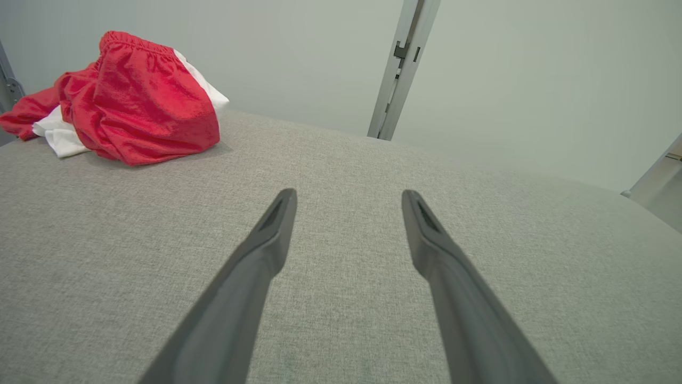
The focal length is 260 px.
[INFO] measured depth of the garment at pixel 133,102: 254 mm
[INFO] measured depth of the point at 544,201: 386 mm
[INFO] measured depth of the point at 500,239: 285 mm
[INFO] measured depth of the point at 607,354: 202 mm
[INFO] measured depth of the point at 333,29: 612 mm
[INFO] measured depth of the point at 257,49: 632 mm
